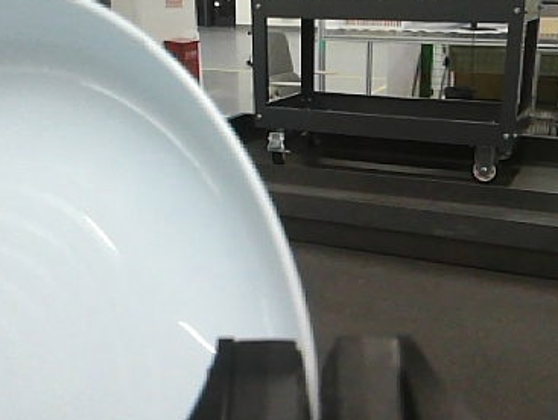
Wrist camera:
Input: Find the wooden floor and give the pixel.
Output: no wooden floor in this image
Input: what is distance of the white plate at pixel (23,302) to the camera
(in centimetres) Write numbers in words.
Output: seventeen centimetres
